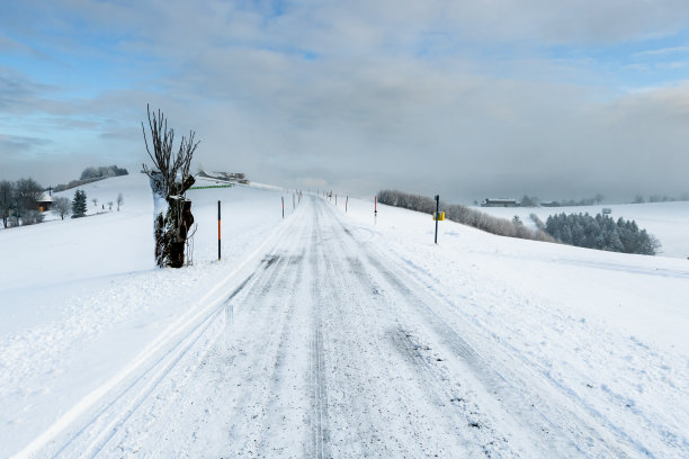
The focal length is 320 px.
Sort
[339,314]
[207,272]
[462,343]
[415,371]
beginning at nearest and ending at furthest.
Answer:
[415,371] < [462,343] < [339,314] < [207,272]

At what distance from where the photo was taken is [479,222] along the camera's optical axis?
7350 cm

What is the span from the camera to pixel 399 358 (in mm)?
3955

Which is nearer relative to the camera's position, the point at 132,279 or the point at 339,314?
the point at 339,314

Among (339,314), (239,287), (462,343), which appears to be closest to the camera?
(462,343)

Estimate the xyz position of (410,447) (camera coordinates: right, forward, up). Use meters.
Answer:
(0.52, 2.52, -1.73)

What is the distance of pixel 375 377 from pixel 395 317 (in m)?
1.88

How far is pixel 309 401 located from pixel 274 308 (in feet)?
8.96

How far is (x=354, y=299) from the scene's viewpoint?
6227 millimetres

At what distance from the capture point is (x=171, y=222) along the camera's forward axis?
8.81 meters

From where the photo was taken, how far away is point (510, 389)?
337cm

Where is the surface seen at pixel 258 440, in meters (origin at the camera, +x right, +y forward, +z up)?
(-0.70, 2.59, -1.73)

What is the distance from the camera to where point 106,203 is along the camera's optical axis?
73812mm

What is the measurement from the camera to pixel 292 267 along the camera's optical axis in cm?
905

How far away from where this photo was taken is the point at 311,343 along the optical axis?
4328 mm

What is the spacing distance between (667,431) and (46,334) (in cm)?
733

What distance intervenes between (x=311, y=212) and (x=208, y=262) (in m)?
24.1

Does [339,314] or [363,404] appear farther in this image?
[339,314]

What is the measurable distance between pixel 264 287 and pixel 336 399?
426 centimetres

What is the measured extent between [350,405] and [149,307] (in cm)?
446

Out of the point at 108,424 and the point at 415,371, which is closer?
the point at 108,424

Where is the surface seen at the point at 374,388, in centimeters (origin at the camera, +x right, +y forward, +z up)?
(31, 331, -167)

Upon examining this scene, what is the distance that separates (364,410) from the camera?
2980 mm
